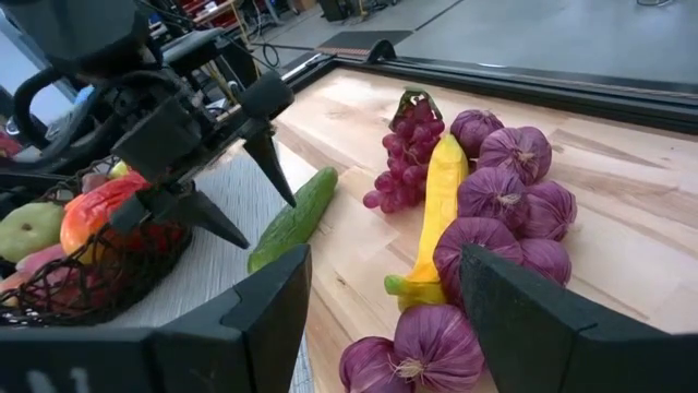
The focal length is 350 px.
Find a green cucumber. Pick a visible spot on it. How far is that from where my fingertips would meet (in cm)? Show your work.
Where the fingertips would meet: at (387, 258), depth: about 10.9 cm
Green cucumber: at (292, 218), depth: about 37.6 cm
Ahead = object depth - fingertip depth = 37.6 - 10.9 = 26.7 cm
Right of the fingertips: about -7.5 cm
Down from the fingertips: about 0.3 cm
Straight-line distance = sqrt(ahead^2 + right^2 + down^2) = sqrt(26.7^2 + (-7.5)^2 + 0.3^2) = 27.7 cm
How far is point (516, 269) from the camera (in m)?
0.085
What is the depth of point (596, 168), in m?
0.305
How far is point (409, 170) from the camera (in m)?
0.344
